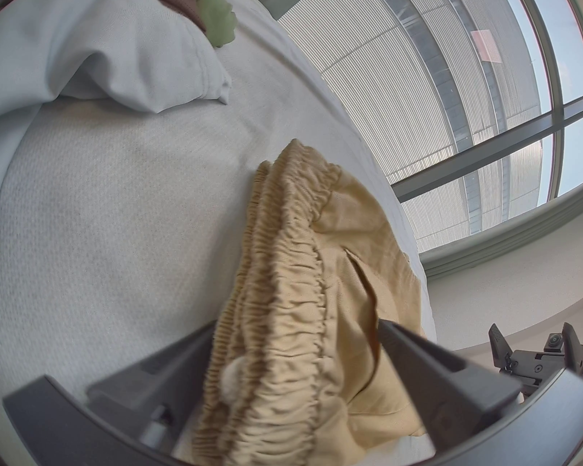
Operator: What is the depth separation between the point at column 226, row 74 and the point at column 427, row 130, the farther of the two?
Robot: 0.762 meters
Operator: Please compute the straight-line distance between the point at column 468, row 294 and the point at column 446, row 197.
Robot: 0.955 meters
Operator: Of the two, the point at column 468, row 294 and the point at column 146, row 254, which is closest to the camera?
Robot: The point at column 146, row 254
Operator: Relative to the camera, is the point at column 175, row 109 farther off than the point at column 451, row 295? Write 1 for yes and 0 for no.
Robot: 0
